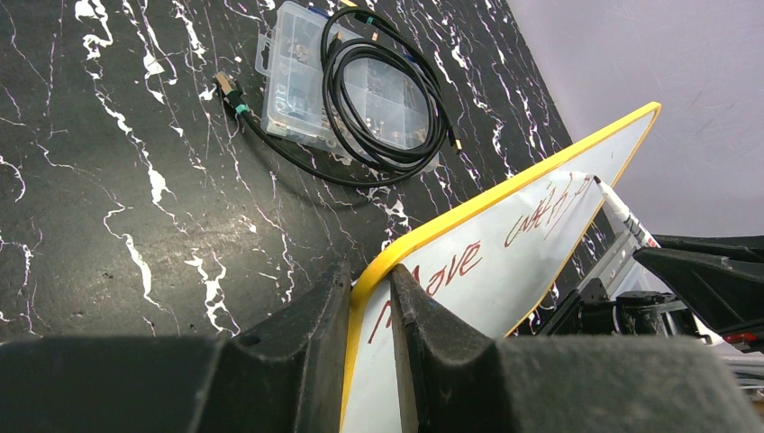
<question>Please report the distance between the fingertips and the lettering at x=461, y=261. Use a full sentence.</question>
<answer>From the end effector fingertips to the lettering at x=461, y=261 it is 0.065 m.</answer>
